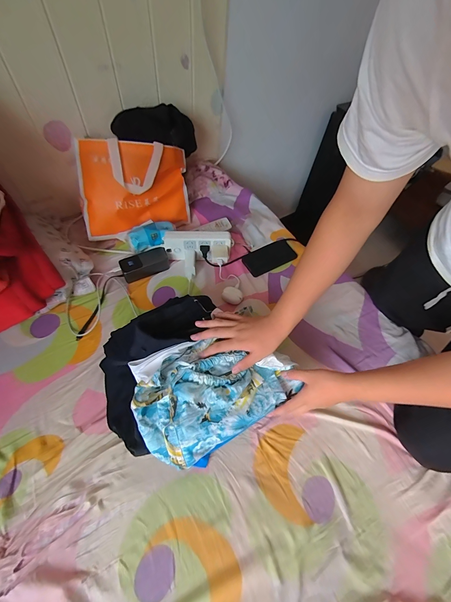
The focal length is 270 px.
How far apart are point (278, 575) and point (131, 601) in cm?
23.9

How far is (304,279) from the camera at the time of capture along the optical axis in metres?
0.463

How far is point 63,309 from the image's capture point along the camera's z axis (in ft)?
2.262

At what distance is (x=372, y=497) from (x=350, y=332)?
35.3 cm

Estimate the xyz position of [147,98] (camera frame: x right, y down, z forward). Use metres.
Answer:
(-0.216, -0.559, 0.734)

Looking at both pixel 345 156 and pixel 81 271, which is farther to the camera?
pixel 81 271

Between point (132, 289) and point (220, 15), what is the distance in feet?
2.491

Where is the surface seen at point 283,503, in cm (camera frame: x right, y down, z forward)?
(11.0, 38.4, 50.4)

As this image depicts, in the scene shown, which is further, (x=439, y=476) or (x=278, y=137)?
(x=278, y=137)

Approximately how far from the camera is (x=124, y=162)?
684 millimetres

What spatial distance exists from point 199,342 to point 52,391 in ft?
1.144

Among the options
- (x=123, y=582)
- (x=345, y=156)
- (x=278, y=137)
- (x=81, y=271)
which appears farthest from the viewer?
(x=278, y=137)

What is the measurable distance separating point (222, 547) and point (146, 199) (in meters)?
0.805

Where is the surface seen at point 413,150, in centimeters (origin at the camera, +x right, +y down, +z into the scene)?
(21.1, -16.8, 29.7)

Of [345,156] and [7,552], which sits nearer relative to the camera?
[345,156]

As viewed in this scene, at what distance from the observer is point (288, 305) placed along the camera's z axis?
0.484 metres

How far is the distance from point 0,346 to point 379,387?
2.529ft

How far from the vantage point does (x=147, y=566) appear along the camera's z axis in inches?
17.52

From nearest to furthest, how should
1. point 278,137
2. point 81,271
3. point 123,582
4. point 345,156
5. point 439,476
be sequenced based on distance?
point 345,156, point 123,582, point 439,476, point 81,271, point 278,137

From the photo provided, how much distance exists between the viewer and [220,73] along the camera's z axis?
80.9cm

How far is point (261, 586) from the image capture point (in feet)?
1.456

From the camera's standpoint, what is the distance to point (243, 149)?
1.090m

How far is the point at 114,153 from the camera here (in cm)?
67.2
